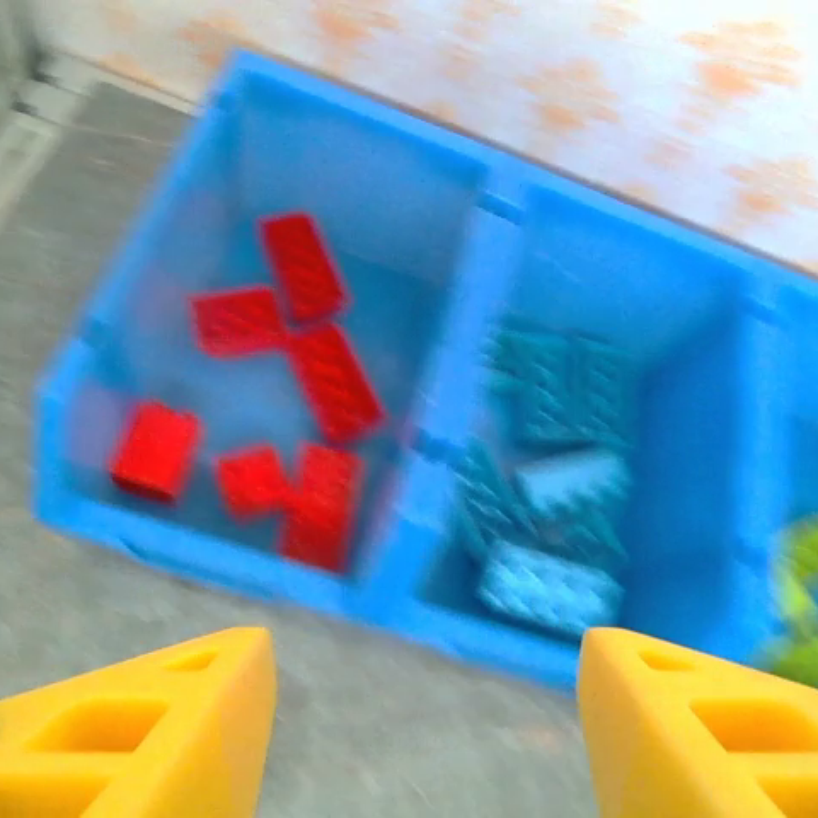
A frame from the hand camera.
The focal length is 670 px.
- Taking the gripper as zero, is the small red lego at pixel (150, 464)'s sideways error toward the camera's right or left?
= left
- If the hand sits mid-frame, which side of it, left or right, has less room to spare because of the small light blue brick at pixel (549, 592)?
= right
- Hooking the small light blue brick at pixel (549, 592) and towing it rightward across the picture would take it which way, away from the centre or toward the centre?
= away from the centre
- Coming at the small red lego at pixel (150, 464) from the side opposite the gripper: is that from the left or right in the image?
= left
